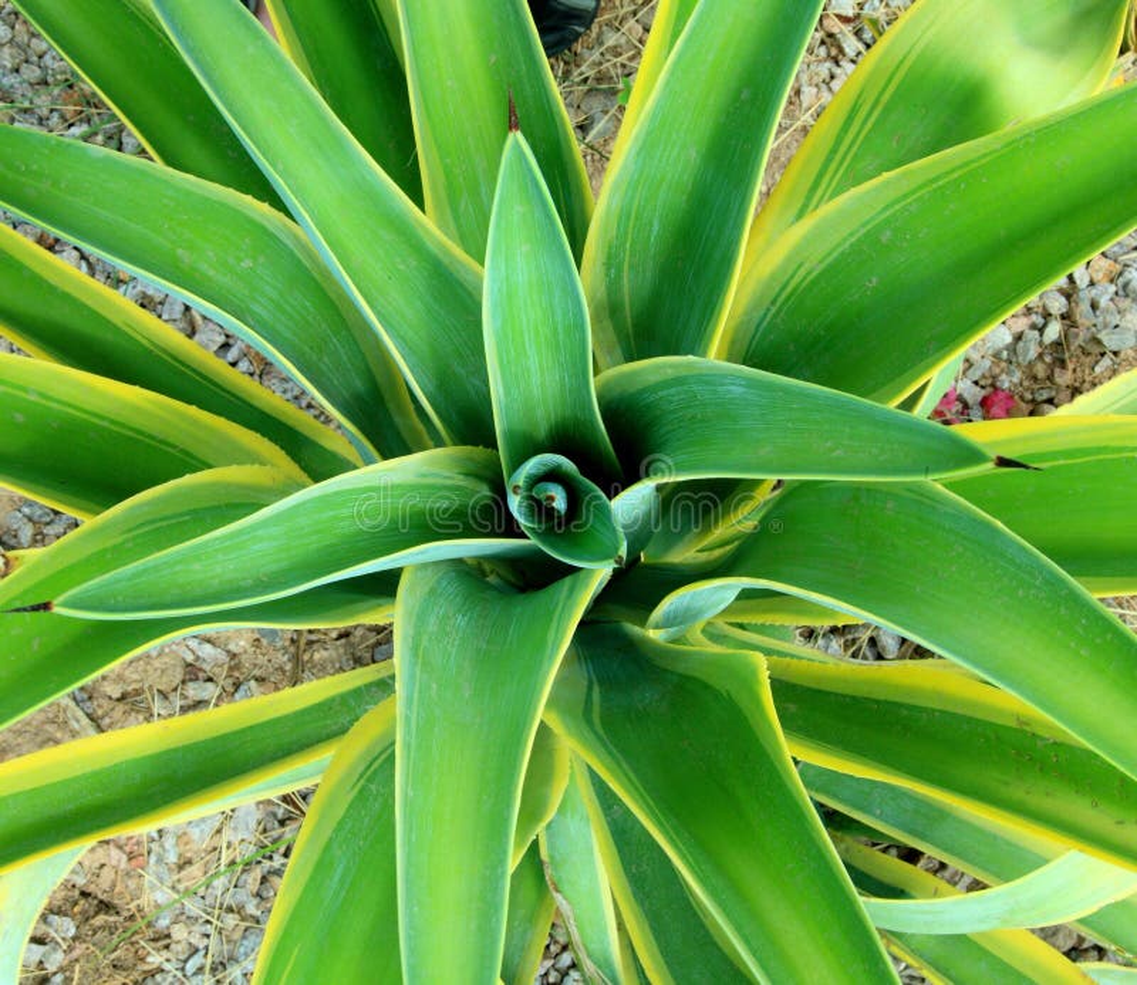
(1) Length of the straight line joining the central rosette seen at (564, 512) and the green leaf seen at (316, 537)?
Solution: 5.9 inches
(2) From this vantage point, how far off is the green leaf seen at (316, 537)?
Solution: 32.2 inches
